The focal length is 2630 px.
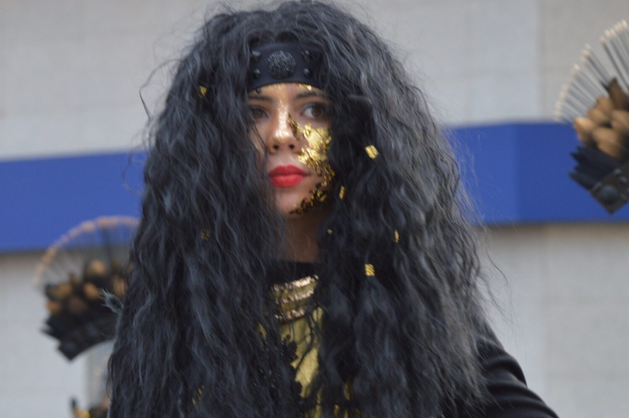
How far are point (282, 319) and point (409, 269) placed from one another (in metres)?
0.24

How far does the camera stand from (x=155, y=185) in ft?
15.6

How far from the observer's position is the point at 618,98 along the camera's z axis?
7387 mm

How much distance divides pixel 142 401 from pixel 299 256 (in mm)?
410

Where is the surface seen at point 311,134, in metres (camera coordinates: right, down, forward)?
(-0.01, -0.13, 4.55)

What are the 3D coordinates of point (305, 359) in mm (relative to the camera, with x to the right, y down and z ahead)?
(-15, 256, 4480)

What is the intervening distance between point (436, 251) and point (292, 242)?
0.87 feet

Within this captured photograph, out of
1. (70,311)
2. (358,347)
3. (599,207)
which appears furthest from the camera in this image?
(599,207)

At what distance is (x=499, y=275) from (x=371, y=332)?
9.08 metres

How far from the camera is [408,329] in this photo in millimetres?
4408

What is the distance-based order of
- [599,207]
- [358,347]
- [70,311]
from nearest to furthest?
[358,347], [70,311], [599,207]

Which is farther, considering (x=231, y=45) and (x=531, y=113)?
(x=531, y=113)

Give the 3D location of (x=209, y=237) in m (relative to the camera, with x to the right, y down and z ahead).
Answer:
(-0.18, 0.05, 4.62)

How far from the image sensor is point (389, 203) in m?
4.53

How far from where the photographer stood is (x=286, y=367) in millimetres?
4444

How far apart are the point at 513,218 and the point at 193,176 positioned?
947 centimetres

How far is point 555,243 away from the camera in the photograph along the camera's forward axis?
14258mm

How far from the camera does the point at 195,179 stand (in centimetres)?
460

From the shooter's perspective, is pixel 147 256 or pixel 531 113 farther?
pixel 531 113

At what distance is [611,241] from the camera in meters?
14.3

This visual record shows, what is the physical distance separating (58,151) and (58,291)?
5904 millimetres

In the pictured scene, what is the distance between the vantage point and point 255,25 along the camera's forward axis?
185 inches

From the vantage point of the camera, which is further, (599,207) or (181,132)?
(599,207)
